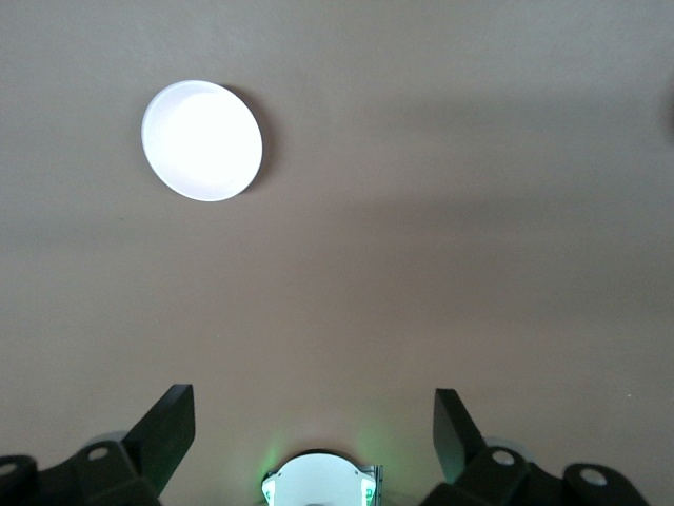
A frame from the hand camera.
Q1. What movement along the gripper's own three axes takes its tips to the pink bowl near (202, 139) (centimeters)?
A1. left by 14.0 centimeters, up by 16.5 centimeters and forward by 29.3 centimeters

